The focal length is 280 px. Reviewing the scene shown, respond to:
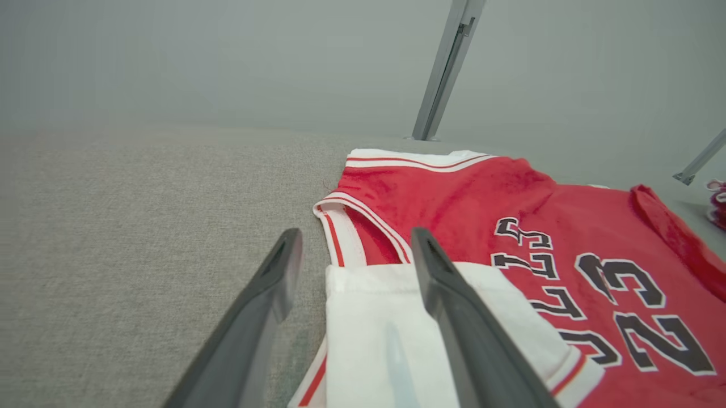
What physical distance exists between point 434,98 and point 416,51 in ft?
0.38

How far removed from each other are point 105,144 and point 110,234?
0.15 meters

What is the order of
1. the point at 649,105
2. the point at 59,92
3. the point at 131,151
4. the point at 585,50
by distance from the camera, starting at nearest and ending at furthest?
the point at 131,151
the point at 59,92
the point at 585,50
the point at 649,105

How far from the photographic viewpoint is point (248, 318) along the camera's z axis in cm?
6.8

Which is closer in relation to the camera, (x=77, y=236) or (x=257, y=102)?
(x=77, y=236)

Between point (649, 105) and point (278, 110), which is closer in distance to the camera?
point (278, 110)

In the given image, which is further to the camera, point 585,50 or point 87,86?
point 585,50

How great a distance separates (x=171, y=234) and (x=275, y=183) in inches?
3.61

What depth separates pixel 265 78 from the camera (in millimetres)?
562

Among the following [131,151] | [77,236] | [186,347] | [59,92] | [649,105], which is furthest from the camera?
[649,105]

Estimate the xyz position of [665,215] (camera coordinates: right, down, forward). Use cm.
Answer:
(32.2, 0.0, 28.1)

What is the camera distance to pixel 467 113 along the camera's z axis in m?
0.69

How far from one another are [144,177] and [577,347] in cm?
34.7

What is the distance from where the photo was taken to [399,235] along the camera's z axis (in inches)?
8.12

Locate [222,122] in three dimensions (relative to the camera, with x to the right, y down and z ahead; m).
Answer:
(-0.306, -0.205, 0.604)

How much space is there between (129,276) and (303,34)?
1.718 ft

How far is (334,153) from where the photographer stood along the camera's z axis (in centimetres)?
31.5

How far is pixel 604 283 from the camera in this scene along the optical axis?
0.21m

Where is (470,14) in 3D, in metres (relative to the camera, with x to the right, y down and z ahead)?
(0.216, -0.405, 0.547)

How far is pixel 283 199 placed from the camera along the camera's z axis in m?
0.23

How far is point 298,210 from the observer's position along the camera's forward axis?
8.90 inches

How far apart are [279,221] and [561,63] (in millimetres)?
764

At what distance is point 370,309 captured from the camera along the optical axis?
0.523 ft
